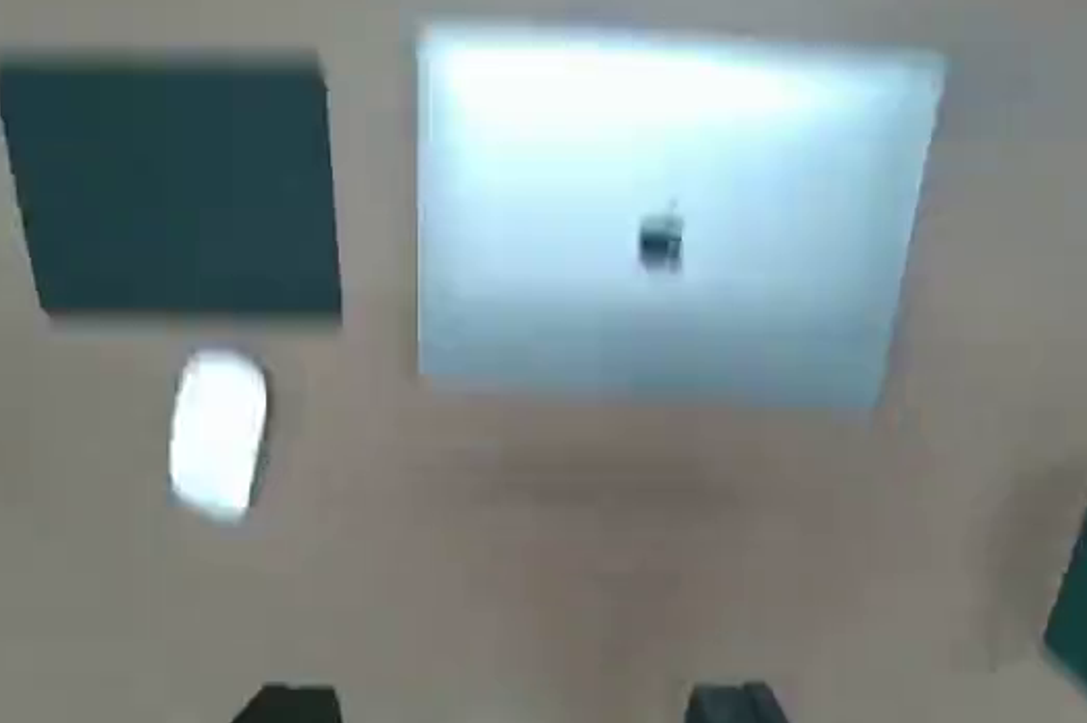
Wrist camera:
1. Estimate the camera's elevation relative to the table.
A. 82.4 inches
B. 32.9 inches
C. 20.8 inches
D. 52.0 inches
C. 20.8 inches
